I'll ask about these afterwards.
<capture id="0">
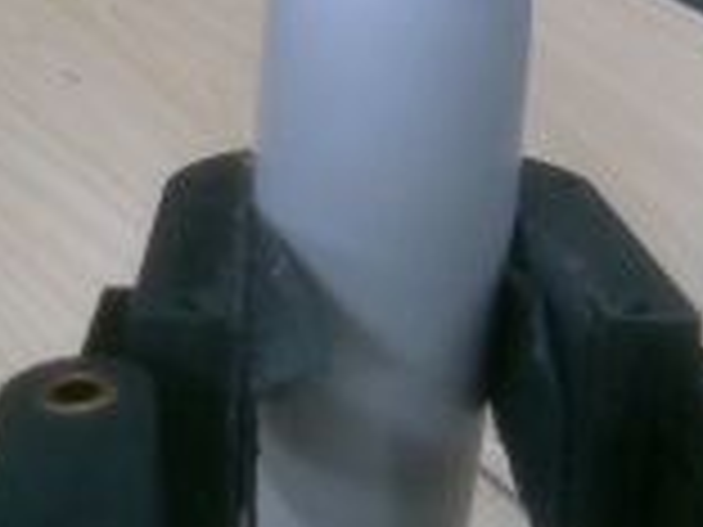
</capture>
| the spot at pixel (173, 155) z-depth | 36.2 centimetres. |
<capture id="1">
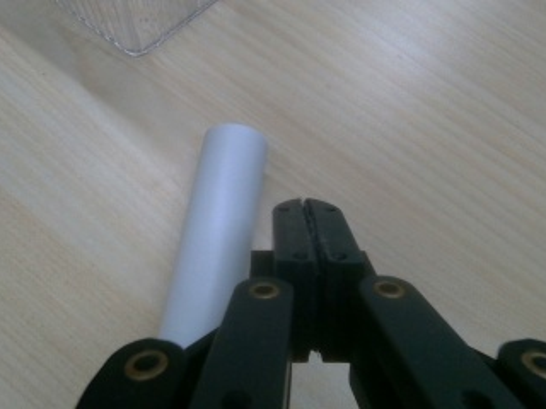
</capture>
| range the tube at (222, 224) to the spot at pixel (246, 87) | 7.1 centimetres. |
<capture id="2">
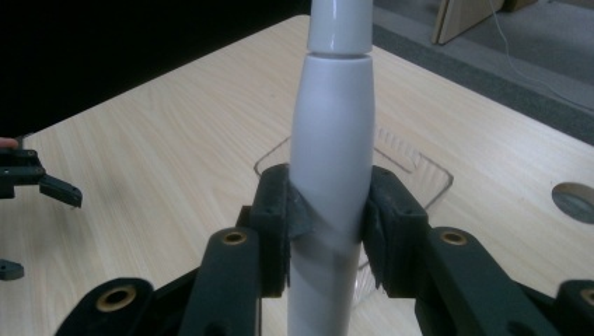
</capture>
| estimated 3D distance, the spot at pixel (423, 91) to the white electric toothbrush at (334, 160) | 39.4 centimetres. |
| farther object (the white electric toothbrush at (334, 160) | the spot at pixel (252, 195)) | The spot at pixel (252, 195). |
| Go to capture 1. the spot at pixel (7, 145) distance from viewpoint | 14.6 centimetres. |
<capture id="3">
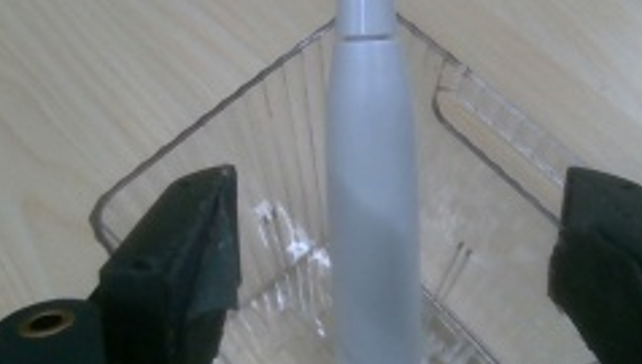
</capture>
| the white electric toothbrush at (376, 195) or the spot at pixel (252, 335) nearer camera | The white electric toothbrush at (376, 195). |
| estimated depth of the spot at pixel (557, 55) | 28.8 centimetres. |
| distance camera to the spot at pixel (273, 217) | 19.8 centimetres. |
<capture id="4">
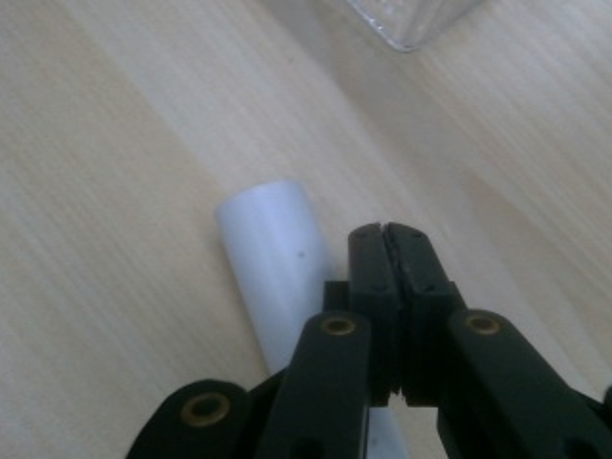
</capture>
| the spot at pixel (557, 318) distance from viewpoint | 12.8 centimetres. |
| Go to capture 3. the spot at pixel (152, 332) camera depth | 6.9 centimetres. |
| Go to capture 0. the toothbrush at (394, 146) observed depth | 8.2 centimetres. |
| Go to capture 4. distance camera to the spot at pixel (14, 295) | 11.7 centimetres. |
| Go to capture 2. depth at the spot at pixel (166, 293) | 6.2 centimetres. |
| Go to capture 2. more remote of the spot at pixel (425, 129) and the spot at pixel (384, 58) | The spot at pixel (384, 58). |
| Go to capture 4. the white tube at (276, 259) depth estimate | 11.4 centimetres. |
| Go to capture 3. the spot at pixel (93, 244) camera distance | 24.1 centimetres. |
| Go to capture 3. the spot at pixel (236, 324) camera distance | 22.5 centimetres. |
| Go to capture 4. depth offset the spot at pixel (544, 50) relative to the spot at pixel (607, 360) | 2.4 centimetres. |
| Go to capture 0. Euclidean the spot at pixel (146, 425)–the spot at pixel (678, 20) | 38.1 centimetres. |
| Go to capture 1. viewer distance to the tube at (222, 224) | 14.2 centimetres. |
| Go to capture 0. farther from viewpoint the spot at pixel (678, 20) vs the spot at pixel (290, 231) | The spot at pixel (678, 20). |
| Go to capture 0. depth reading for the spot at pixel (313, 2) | 8.0 centimetres. |
